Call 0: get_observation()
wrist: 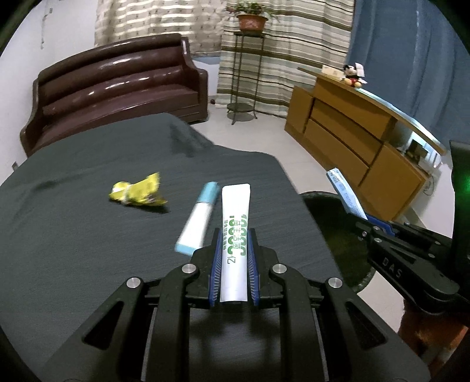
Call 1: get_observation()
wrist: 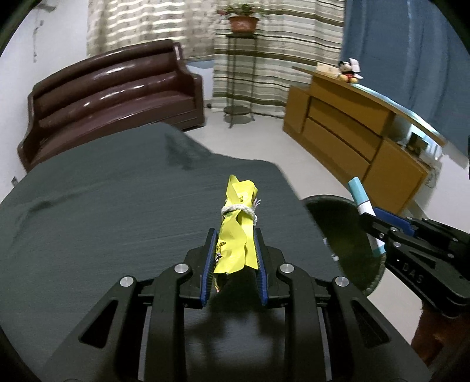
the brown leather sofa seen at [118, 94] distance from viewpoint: 134.0 centimetres
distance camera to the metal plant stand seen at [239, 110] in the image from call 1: 175.6 centimetres
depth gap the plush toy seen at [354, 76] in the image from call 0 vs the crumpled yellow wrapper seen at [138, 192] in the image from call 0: 72.9 centimetres
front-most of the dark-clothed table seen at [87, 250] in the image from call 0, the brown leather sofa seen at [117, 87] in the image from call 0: The dark-clothed table
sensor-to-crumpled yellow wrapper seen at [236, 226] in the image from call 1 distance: 11.3 centimetres
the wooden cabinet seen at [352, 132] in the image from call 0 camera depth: 93.9 centimetres
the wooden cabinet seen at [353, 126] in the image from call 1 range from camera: 91.0 centimetres
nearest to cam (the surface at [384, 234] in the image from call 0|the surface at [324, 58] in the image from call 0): The surface at [384, 234] in the image from call 0
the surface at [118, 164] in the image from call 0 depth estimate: 24.8 centimetres
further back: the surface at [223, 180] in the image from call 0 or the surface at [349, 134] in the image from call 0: The surface at [349, 134] in the image from call 0
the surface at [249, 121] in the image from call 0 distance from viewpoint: 180.2 centimetres
